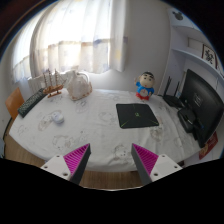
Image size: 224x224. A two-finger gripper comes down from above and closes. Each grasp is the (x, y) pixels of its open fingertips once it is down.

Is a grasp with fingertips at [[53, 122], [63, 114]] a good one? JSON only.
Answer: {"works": true}

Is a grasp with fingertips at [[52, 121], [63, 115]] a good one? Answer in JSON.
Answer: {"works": true}

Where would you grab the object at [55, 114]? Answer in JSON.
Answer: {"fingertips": [[51, 120], [65, 119]]}

